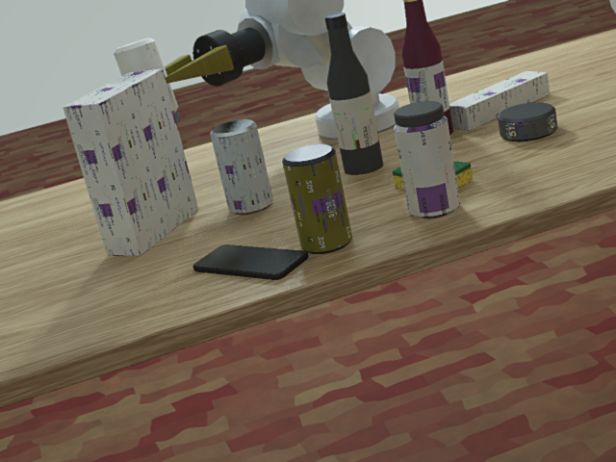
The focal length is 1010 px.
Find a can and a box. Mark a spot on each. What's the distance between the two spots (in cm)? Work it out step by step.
Can: at (527, 121), depth ≈ 145.4 cm
Box: at (132, 161), depth ≈ 133.8 cm
Gap across the image ≈ 55.5 cm
Depth gap = 145.4 - 133.8 = 11.6 cm
Distance = √(gap across the image² + depth gap²) = √(55.5² + 11.6²) = 56.7 cm
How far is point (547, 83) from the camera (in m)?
1.655
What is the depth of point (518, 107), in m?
1.514
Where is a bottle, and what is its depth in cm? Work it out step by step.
Pixel: (351, 102)
Edges: (334, 13), (364, 173)
Size in the image = √((364 - 334)² + (173 - 13)²) = 163 px
Physical size ≈ 23.5 cm
Distance from the camera = focal length · physical size / size in the image = 1010 · 23.5 / 163 = 145.6 cm
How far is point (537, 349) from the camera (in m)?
2.362
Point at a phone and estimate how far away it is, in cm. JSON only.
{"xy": [251, 262], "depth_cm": 123.3}
